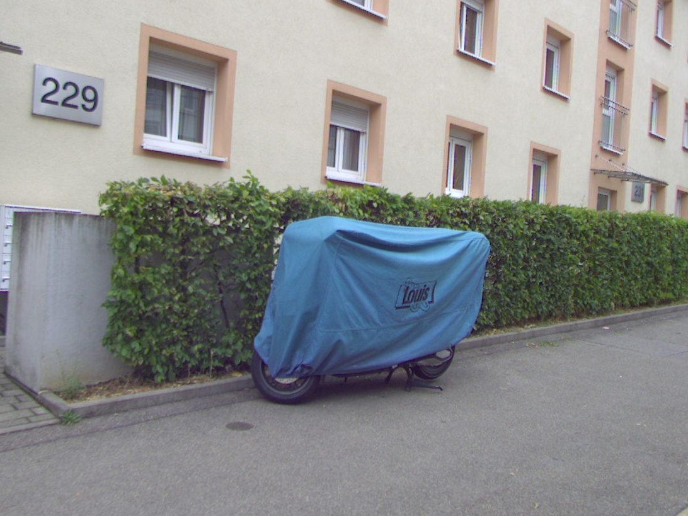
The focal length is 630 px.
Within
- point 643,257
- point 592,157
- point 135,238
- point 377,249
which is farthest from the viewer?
point 592,157

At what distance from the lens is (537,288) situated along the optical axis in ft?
27.5

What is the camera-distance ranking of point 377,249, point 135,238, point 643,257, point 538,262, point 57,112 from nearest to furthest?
point 135,238 → point 377,249 → point 57,112 → point 538,262 → point 643,257

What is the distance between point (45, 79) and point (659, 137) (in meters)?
17.1

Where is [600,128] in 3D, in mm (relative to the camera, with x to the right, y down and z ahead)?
(6141, -3019, 15661)

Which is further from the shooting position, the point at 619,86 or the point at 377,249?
the point at 619,86

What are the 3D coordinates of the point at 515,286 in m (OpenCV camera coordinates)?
(2.17, 0.35, 8.26)

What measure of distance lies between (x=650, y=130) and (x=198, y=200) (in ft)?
54.3

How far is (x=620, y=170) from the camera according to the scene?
15.4m

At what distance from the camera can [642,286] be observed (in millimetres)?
10882

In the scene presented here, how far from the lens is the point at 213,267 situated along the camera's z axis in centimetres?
498

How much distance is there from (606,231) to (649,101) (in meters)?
9.72

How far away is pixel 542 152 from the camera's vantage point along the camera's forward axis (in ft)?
46.9

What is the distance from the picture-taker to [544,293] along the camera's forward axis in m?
8.57

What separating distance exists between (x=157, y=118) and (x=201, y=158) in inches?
31.7

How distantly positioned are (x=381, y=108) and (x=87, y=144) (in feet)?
16.3

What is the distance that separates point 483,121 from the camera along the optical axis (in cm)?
1211

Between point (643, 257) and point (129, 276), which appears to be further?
point (643, 257)

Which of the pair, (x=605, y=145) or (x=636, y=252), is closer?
(x=636, y=252)

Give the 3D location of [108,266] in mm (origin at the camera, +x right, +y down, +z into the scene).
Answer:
(-1704, 59, 4394)

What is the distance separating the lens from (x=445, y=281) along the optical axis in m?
5.19

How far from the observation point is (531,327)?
318 inches

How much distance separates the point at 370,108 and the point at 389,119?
0.36 metres
